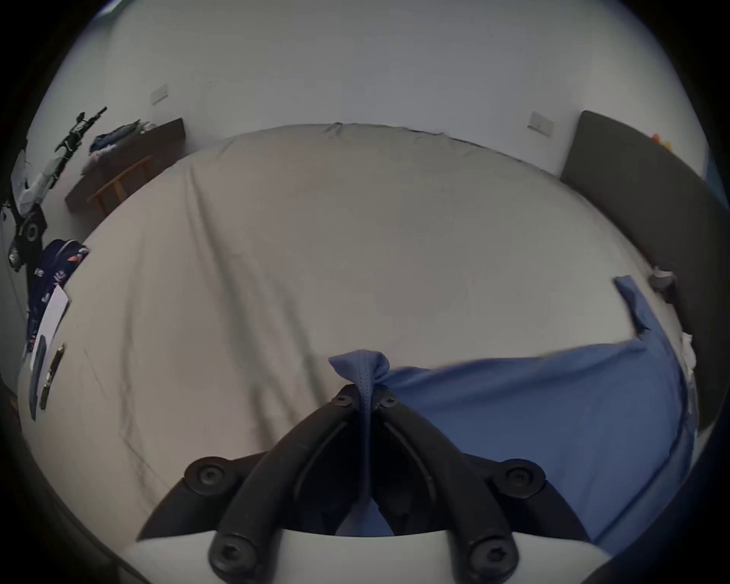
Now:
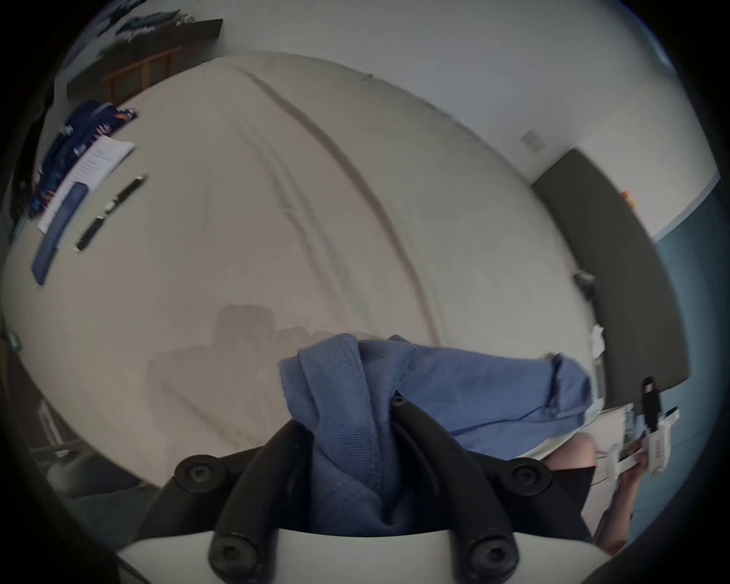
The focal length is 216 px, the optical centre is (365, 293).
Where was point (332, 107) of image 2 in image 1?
[245, 185]
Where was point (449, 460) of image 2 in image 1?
on the gripper
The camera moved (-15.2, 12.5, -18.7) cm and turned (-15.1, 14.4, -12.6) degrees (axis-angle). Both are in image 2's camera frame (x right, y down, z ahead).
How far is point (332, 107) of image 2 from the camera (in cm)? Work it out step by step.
Match in image 1: (245, 185)
Lens distortion: too large to triangulate
Depth ~ 38.7 cm
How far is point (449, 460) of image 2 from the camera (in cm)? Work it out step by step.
Match in image 1: it moves with the camera, so can't triangulate
Depth ~ 5.0 cm
